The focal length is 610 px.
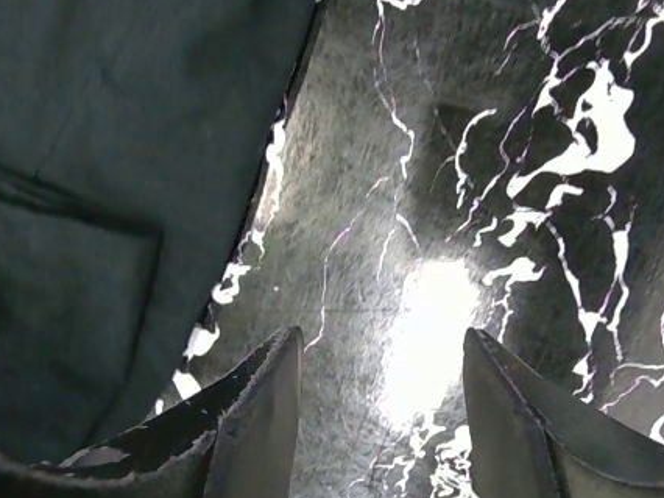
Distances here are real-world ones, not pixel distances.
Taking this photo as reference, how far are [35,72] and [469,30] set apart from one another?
7.73 inches

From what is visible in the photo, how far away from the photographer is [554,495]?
2.72 inches

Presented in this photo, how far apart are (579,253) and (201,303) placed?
0.17 metres

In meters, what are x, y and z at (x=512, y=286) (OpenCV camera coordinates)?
(0.074, 0.015, 0.244)

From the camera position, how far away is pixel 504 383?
0.335 ft

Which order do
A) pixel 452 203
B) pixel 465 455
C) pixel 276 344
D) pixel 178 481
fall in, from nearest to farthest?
pixel 178 481 < pixel 276 344 < pixel 452 203 < pixel 465 455

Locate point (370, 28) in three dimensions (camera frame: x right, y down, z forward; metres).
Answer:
(0.015, -0.086, 0.241)

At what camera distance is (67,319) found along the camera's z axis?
31.2cm

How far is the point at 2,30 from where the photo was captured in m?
0.29

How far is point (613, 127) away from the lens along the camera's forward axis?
0.22 metres

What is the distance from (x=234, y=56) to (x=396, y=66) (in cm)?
6.9

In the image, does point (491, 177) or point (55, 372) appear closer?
point (491, 177)

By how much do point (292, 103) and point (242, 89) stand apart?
0.02 m

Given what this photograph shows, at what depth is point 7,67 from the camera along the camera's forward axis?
29.5 cm

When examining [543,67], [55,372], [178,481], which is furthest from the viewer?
[55,372]

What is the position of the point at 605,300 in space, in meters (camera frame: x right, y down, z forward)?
(0.109, 0.020, 0.234)

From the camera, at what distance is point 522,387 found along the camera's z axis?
0.328 ft

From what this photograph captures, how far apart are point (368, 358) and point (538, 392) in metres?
0.17

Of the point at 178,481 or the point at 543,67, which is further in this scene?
the point at 543,67

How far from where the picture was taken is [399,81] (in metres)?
0.24

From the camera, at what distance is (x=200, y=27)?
0.26 meters

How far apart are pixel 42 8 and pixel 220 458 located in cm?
26.7
